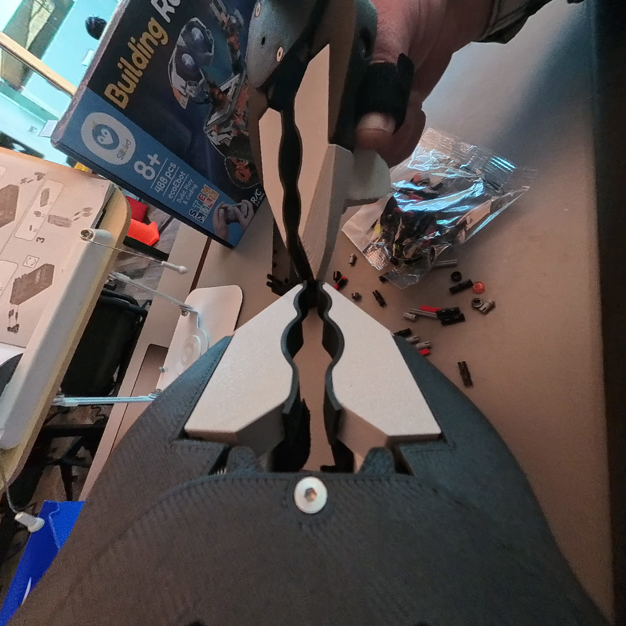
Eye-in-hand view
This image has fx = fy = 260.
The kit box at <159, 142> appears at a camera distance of 30.5 centimetres.
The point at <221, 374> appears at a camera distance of 7.9 centimetres.
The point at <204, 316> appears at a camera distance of 41.6 centimetres.
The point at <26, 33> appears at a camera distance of 421.0 centimetres.
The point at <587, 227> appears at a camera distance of 16.9 centimetres.
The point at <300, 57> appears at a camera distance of 12.7 centimetres.
